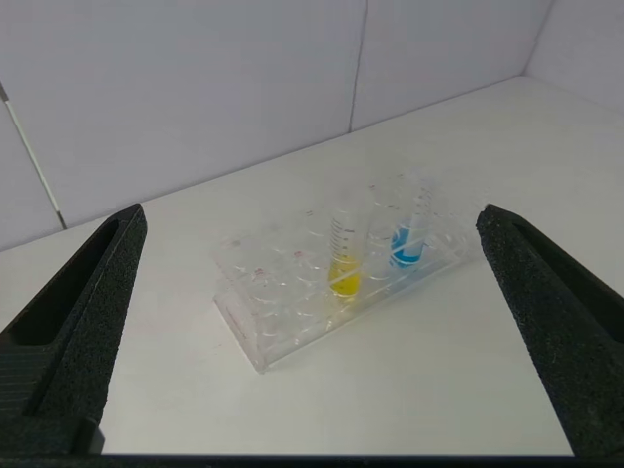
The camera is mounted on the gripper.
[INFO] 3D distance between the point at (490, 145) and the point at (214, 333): 0.475 meters.
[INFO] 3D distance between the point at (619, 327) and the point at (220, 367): 0.314 meters.
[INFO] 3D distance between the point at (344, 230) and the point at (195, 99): 0.244 meters.
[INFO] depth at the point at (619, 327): 0.081 meters.
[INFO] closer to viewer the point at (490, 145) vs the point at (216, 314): The point at (216, 314).
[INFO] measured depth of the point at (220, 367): 0.349 meters.
